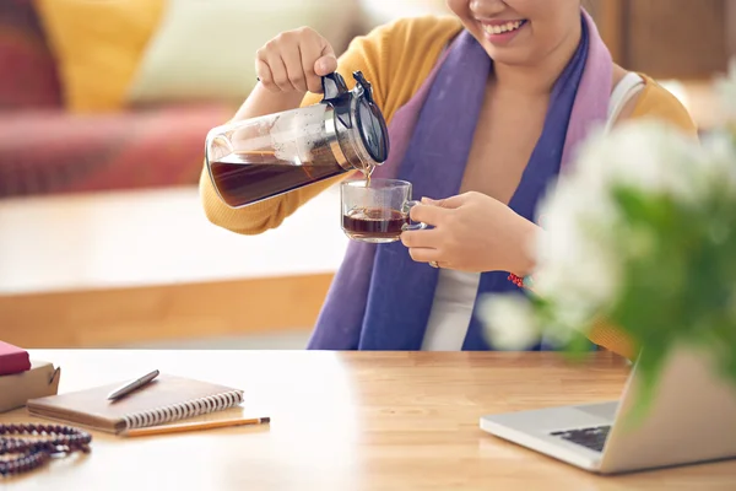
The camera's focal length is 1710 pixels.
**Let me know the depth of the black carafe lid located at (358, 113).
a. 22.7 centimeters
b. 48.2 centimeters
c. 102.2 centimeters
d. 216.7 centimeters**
d. 216.7 centimeters

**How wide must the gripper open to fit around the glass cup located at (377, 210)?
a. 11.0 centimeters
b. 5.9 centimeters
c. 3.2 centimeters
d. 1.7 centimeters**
a. 11.0 centimeters

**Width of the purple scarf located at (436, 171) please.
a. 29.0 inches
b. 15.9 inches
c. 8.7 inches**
b. 15.9 inches

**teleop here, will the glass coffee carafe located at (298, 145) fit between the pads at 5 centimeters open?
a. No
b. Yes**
a. No

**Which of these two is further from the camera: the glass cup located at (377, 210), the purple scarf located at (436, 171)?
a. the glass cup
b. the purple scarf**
b. the purple scarf

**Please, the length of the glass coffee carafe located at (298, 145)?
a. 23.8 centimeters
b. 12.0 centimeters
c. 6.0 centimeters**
a. 23.8 centimeters

